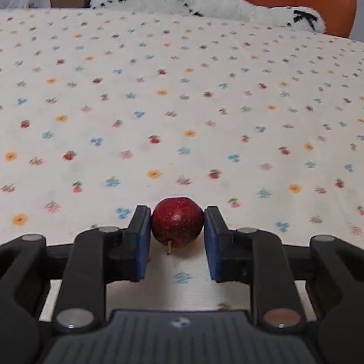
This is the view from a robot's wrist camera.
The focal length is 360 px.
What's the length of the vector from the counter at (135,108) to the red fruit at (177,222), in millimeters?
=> around 122 mm
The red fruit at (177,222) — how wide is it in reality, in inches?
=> around 0.9 in
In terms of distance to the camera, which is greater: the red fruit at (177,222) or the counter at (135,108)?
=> the counter
